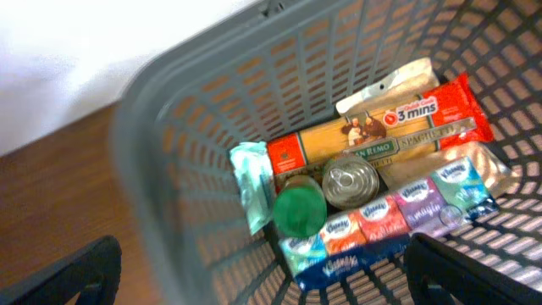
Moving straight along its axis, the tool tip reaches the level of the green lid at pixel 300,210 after 20 centimetres.
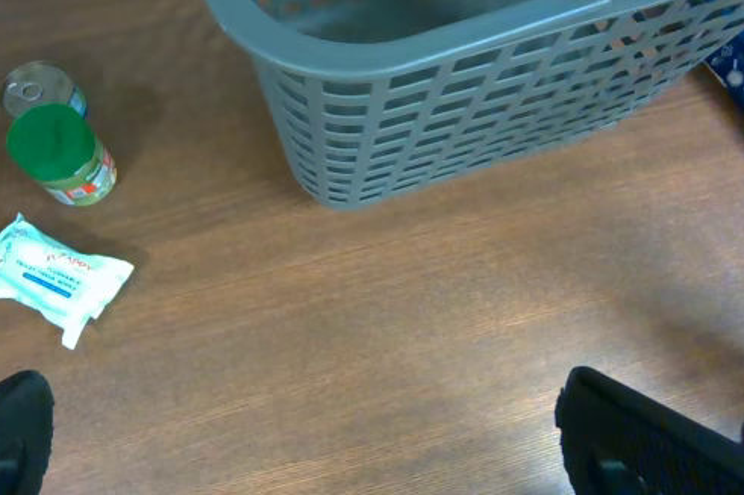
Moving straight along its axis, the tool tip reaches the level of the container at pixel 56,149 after 33 centimetres.
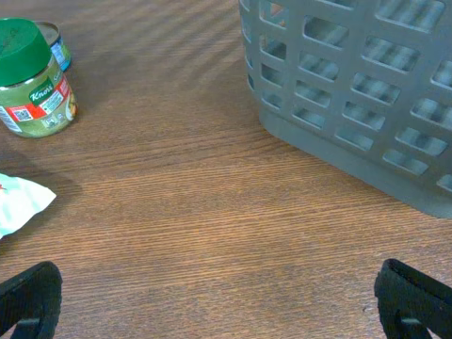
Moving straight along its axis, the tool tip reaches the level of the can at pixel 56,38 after 29 centimetres.
